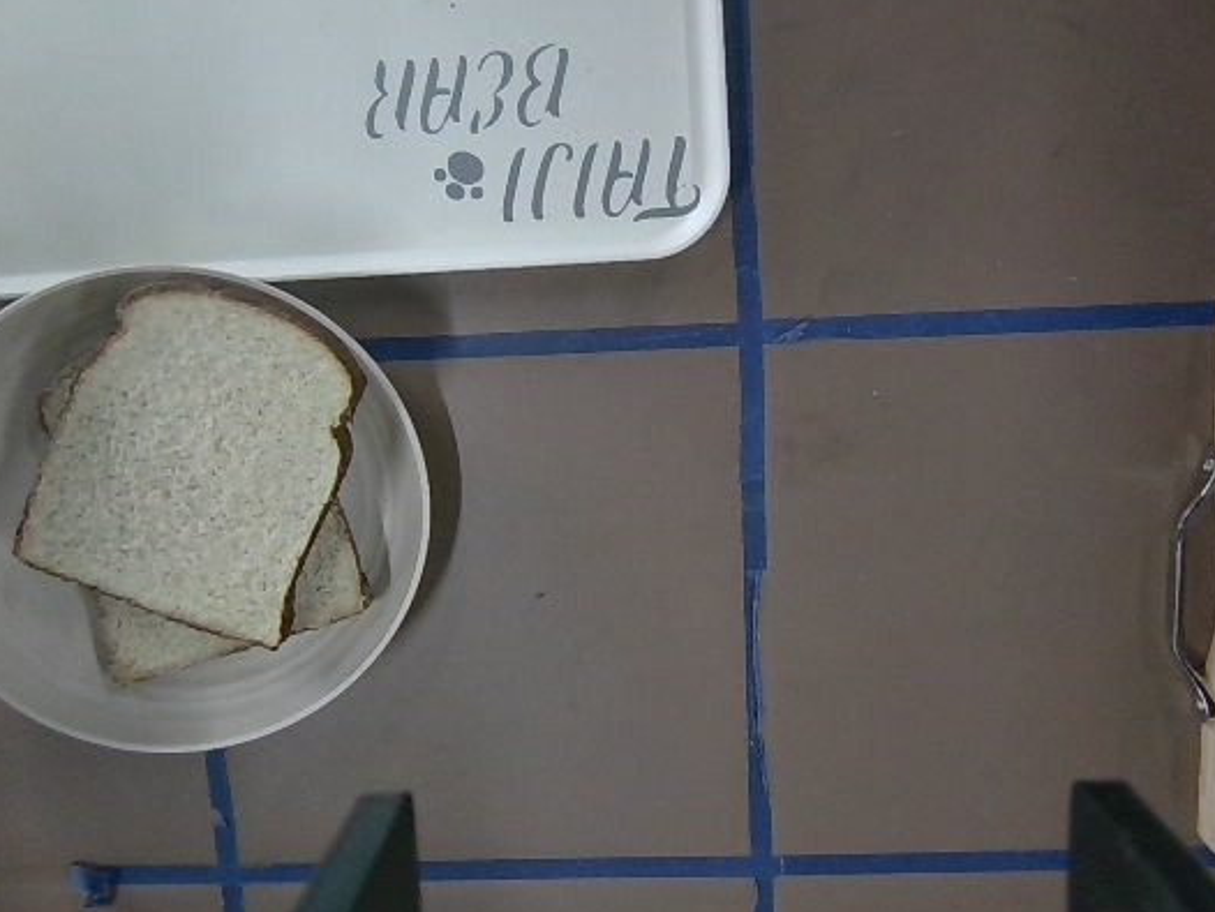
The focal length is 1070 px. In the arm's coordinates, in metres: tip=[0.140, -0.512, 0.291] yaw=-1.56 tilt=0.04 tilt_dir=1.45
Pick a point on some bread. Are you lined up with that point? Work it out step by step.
Bread: at (197, 458)
Going straight down, the gripper lands at: (717, 496)
Gap right in the image ≈ -0.204 m
Gap up in the image ≈ 0.024 m
Image right, in the arm's axes = (cos(yaw), sin(yaw)) = (cos(-1.56), sin(-1.56)) = (0.011, -1.000)
Image up, in the arm's axes = (-sin(yaw), cos(yaw)) = (1.000, 0.011)
Move = gap right * image right + gap up * image up = -0.204 * (0.011, -1.000) + 0.024 * (1.000, 0.011) = (0.022, 0.204) m
New position = tip + move = (0.140, -0.512) + (0.022, 0.204) = (0.162, -0.308) m
Distance to move = sqrt(0.022^2 + 0.204^2) = 0.205 m
Lined up (within 0.02 m)? 0.205 >= 0.02, so no
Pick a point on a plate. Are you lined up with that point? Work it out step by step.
Plate: at (17, 626)
Going straight down, the gripper lands at: (717, 496)
Gap right in the image ≈ -0.296 m
Gap up in the image ≈ -0.048 m
Image right, in the arm's axes = (cos(yaw), sin(yaw)) = (cos(-1.56), sin(-1.56)) = (0.011, -1.000)
Image up, in the arm's axes = (-sin(yaw), cos(yaw)) = (1.000, 0.011)
Move = gap right * image right + gap up * image up = -0.296 * (0.011, -1.000) + (-0.048) * (1.000, 0.011) = (-0.051, 0.295) m
New position = tip + move = (0.140, -0.512) + (-0.051, 0.295) = (0.089, -0.217) m
Distance to move = sqrt((-0.051)^2 + 0.295^2) = 0.299 m
Lined up (within 0.02 m)? 0.299 >= 0.02, so no
